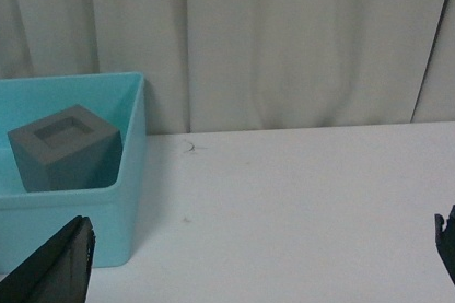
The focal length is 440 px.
**For a grab at the centre of this view, which way would the grab be too far relative to the square-recess cube near <66, 150>, left or right?**
Right.

**Should someone behind the camera, looking the same way, grab the square-recess cube near <66, 150> with their left or right hand if they want to reach across their body?**
Right.

